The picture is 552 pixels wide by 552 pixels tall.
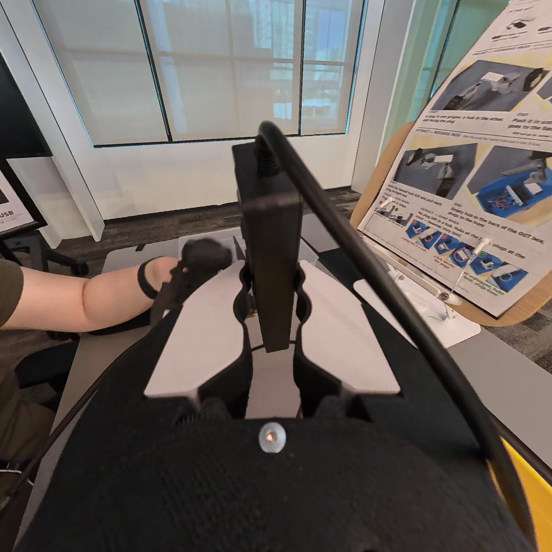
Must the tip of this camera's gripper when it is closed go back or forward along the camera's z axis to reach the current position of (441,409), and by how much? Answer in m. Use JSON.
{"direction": "back", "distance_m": 0.086}

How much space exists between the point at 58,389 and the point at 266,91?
308.6cm

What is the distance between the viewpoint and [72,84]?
1973 millimetres

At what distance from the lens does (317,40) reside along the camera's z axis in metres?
2.491

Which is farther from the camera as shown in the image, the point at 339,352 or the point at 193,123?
the point at 193,123

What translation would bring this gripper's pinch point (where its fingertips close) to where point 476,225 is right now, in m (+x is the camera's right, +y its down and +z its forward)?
(0.285, -0.065, 0.183)

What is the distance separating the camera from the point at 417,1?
7.850 feet

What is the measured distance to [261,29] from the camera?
2270 millimetres

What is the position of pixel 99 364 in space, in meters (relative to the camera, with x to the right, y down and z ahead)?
(-0.311, 0.157, 0.408)

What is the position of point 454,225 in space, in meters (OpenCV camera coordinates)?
(0.271, -0.076, 0.352)

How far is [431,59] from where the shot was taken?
3095 millimetres

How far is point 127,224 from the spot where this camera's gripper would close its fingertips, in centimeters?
299.9

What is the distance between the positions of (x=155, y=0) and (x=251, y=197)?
306.1cm

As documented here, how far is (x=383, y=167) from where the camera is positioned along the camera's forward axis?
0.468 meters

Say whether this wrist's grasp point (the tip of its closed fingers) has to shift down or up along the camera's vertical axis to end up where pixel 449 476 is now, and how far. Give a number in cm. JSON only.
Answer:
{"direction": "down", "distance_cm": 4.8}

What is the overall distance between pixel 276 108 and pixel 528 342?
120.03 inches

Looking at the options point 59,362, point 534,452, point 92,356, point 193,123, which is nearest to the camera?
point 534,452

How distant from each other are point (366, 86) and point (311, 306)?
3806mm

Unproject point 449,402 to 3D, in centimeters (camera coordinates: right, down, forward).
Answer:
(4.5, 3.3, 6.0)

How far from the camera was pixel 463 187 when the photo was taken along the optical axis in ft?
1.131

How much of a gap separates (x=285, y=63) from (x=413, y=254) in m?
3.082

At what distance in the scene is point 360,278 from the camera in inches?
23.72

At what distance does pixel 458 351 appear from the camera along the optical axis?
427 millimetres

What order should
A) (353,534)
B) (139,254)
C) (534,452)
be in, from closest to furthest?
(353,534)
(534,452)
(139,254)

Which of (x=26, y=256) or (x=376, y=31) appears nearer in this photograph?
(x=26, y=256)

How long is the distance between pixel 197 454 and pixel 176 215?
3057 millimetres

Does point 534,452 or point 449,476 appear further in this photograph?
point 534,452
